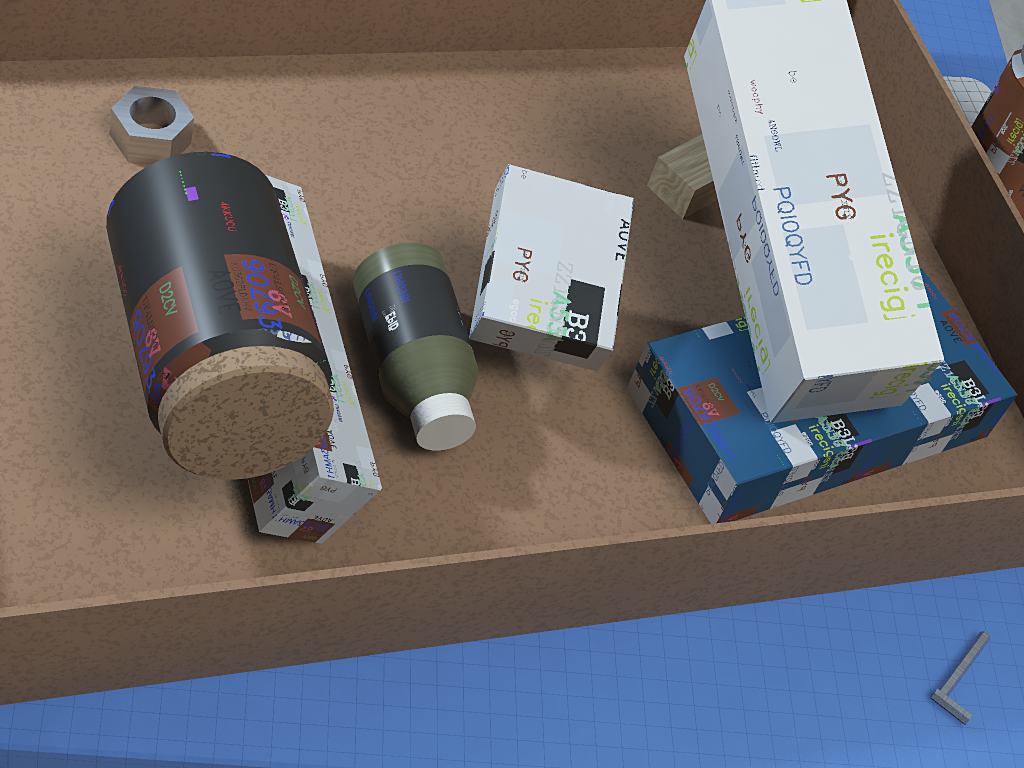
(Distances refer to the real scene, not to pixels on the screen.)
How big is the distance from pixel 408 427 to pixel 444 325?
57mm

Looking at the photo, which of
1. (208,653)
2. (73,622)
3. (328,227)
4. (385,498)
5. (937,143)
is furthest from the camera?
(937,143)

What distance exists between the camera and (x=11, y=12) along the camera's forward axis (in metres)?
0.980

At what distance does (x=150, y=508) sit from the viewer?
0.850 metres

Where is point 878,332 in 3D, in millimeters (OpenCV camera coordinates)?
(176, -25, 866)

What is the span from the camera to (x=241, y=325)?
76.4 centimetres

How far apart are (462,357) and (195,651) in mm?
201

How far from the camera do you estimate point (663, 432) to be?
3.072 feet

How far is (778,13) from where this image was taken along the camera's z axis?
922mm

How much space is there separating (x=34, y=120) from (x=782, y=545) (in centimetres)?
46.6

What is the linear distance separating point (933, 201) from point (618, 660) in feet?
1.256

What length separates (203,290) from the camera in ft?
2.547

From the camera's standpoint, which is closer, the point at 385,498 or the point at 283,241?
the point at 283,241

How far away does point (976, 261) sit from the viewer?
3.418ft

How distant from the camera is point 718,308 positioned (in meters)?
1.011

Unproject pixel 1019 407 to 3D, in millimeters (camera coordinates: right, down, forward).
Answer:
(286, 13, 1014)
